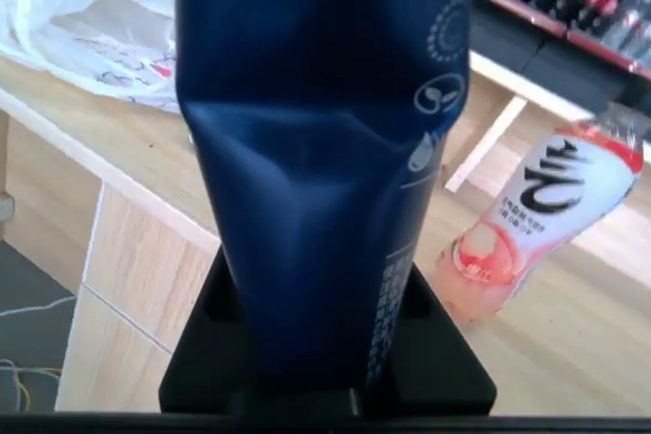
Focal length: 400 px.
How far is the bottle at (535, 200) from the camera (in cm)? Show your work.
Physical size ≈ 5.8 cm
Endpoints: (513, 175), (569, 239)
Apparent size = √((569 - 513)² + (239 - 175)²) = 85 px
Distance = focal length · physical size / apparent size = 400 · 5.8 / 85 = 27.3 cm
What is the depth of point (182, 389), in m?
0.07
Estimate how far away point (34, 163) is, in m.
1.14
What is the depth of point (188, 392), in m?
0.07
